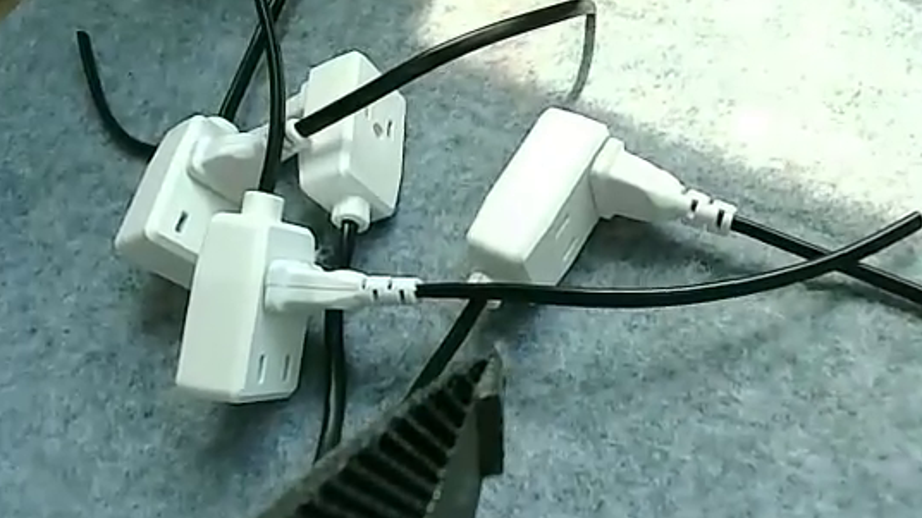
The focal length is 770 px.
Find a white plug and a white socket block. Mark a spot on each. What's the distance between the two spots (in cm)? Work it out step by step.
White plug: pixel (241, 353), depth ≈ 19.5 cm
White socket block: pixel (535, 221), depth ≈ 19.8 cm
Difference in the image plane ≈ 8.1 cm
Depth difference = 19.8 - 19.5 = 0.3 cm
Distance = sqrt(difference in the image plane^2 + depth difference^2) = sqrt(8.1^2 + 0.3^2) = 8.1 cm
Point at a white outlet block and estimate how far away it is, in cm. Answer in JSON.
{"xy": [169, 215], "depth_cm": 22.5}
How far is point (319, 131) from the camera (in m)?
0.231
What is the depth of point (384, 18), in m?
0.291
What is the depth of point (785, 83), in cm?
23.6
